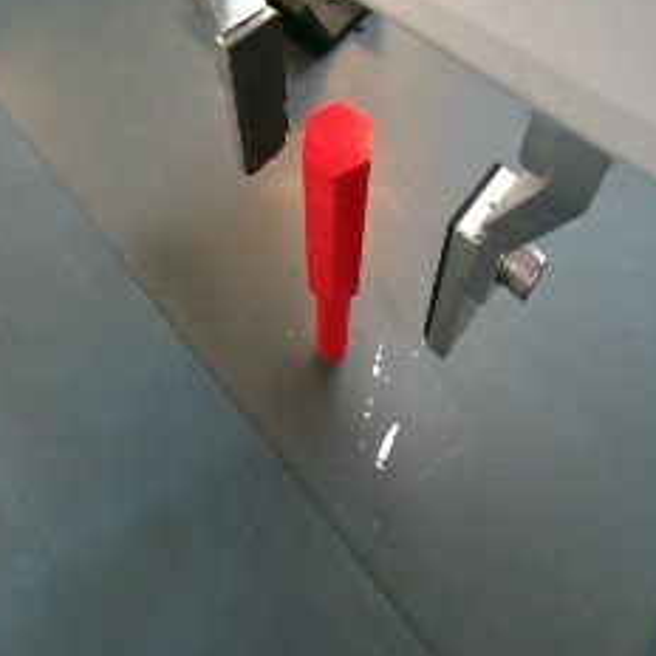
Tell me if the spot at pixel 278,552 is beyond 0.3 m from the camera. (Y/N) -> N
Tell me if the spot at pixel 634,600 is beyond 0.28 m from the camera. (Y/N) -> N
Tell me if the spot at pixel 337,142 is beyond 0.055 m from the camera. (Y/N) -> Y
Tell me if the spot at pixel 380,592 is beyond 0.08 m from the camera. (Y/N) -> Y
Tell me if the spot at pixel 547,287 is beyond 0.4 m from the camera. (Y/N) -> N
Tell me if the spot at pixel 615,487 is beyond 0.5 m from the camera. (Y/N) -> N
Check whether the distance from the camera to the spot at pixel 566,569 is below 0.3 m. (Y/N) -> Y
